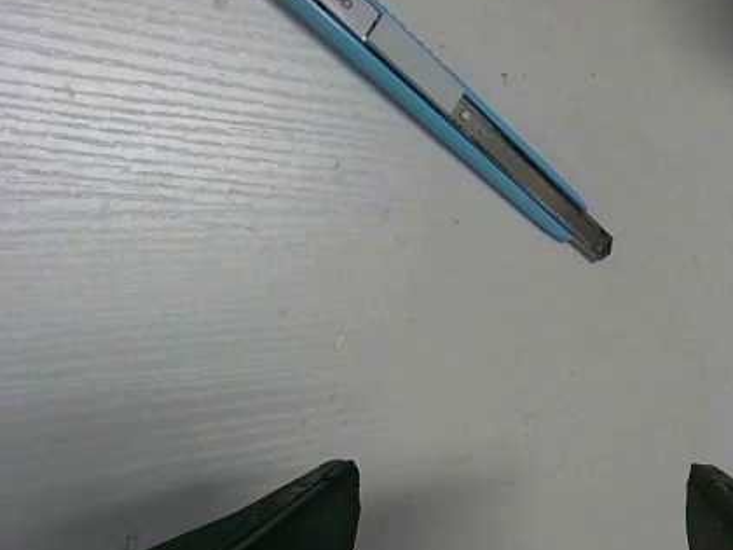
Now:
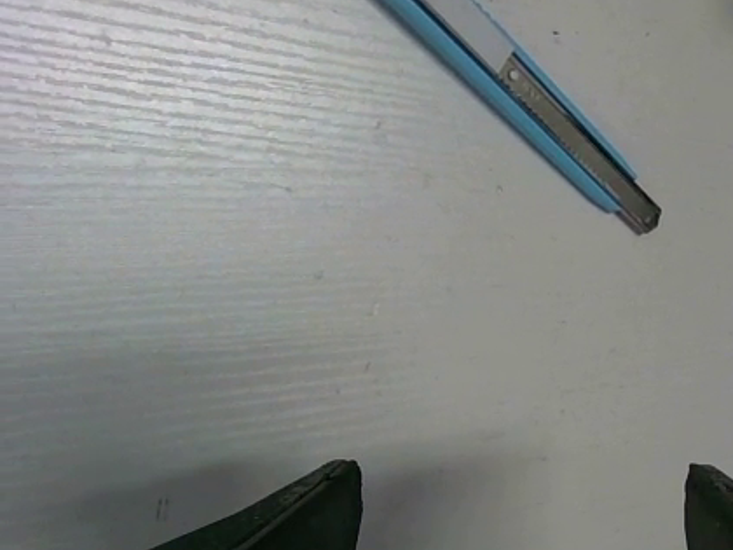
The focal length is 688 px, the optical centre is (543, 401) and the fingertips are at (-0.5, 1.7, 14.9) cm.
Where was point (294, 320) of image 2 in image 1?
[259, 354]
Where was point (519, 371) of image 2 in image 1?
[482, 396]
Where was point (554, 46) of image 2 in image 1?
[503, 87]
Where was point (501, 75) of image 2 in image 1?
[454, 116]
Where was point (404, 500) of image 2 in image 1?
[377, 523]
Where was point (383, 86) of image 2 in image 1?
[340, 129]
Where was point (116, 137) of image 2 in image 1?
[80, 183]
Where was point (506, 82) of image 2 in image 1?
[459, 122]
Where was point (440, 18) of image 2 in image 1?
[393, 64]
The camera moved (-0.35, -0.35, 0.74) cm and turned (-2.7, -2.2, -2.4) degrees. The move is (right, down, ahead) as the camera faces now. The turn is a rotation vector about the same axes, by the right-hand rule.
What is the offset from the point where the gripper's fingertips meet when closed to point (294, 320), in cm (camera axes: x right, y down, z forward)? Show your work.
Match in image 1: (259, 354)
Lens distortion: small
With the camera's turn undone = (259, 354) rotated by (2.7, 2.2, 2.4) degrees = (291, 311)
Disparity in y = 311 - 320 = -9 px, too small to triangulate
Depth by eye ≈ 19.8 cm
Right of the camera = (x - centre x) * depth / focal length = (294 - 543) * 19.8 / 688 = -7.2 cm
Down from the camera = (y - centre y) * depth / focal length = (320 - 401) * 19.8 / 688 = -2.3 cm
Offset = (right, down, depth) - fingertips = (-7.2, -2.3, 19.8) - (-0.5, 1.7, 14.9) = (-6.7, -4.0, 4.9) cm
If I closed now, would that point be between the fingertips? no
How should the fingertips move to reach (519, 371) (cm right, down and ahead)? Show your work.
Match in image 1: (482, 396)
Lens distortion: small, but the parallax is too slight for a reliable depth
Depth by eye ≈ 24.2 cm
Right of the camera = (x - centre x) * depth / focal length = (519 - 543) * 24.2 / 688 = -0.8 cm
Down from the camera = (y - centre y) * depth / focal length = (371 - 401) * 24.2 / 688 = -1.1 cm
Offset = (right, down, depth) - fingertips = (-0.8, -1.1, 24.2) - (-0.5, 1.7, 14.9) = (-0.3, -2.8, 9.3) cm
If I closed now, would that point be between the fingertips? no
